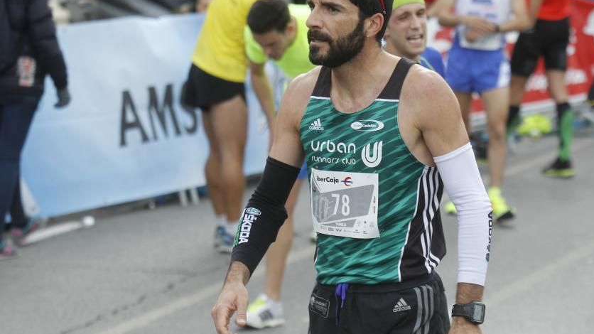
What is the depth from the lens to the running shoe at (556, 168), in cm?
1990.6
